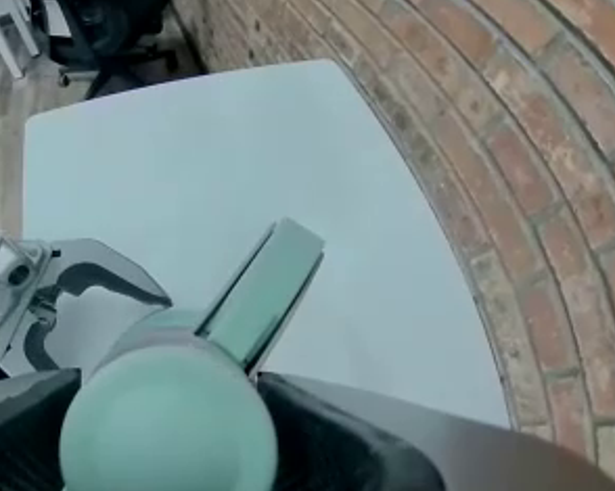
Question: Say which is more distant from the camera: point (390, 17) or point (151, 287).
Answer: Point (390, 17)

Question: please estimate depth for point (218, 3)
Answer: Roughly 97.7 centimetres

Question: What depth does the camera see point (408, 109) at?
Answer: Roughly 50.3 centimetres

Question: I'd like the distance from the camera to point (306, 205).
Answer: Roughly 46.0 centimetres

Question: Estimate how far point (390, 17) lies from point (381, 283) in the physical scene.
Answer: Roughly 39.5 centimetres

